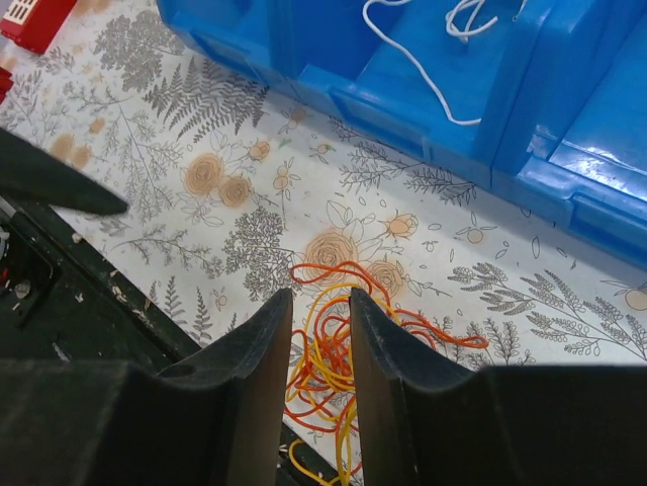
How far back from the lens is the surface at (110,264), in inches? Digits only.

14.6

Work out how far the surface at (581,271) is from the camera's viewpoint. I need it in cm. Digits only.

22.0

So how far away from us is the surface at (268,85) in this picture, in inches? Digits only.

12.5

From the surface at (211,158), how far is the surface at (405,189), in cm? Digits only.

17.7

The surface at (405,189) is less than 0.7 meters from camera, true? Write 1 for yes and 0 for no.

1

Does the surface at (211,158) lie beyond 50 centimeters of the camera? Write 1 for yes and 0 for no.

0

